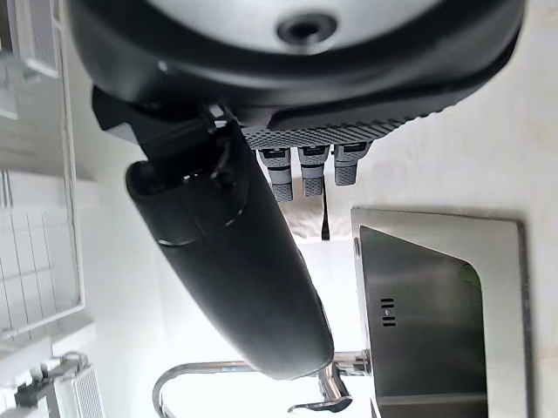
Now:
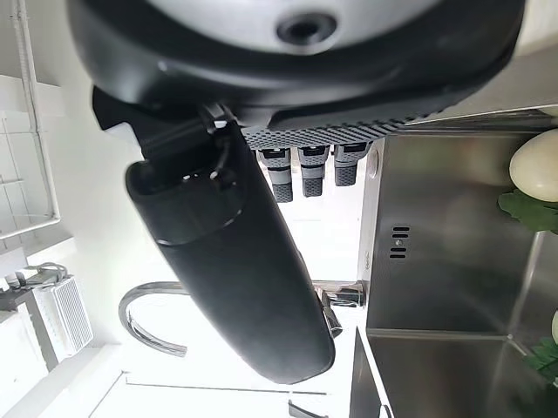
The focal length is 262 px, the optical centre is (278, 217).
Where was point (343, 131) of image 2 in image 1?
on the gripper
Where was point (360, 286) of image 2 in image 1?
[365, 356]
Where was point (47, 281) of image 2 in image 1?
[68, 372]
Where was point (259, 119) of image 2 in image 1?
on the gripper
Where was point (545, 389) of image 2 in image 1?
out of view
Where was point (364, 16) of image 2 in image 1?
on the gripper
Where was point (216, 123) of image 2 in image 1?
on the gripper
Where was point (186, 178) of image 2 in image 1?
on the gripper
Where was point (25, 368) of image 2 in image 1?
out of view
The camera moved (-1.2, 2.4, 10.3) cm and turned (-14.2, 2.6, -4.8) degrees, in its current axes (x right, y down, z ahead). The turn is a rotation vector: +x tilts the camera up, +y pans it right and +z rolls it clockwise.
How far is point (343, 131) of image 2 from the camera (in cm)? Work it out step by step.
Same point in image 1: it moves with the camera, so can't triangulate
Depth by eye ≈ 8.6 cm
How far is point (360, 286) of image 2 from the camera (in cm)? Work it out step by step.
Same point in image 1: (365, 356)
Lens distortion: small
Without the rotation = (365, 356) rotated by (14.2, -2.6, 4.8) degrees = (337, 285)
Disparity in x = 337 - 360 = -23 px
Pixels from centre = 337 - 278 = 59 px
Depth = (focal length * move right - pixels from centre * move ahead) / disparity = (262 * (-1.2) - 59 * 10.3) / (-23) = (-314.4 - 607.7) / (-23) = -922.1 / (-23) = 40.1 cm
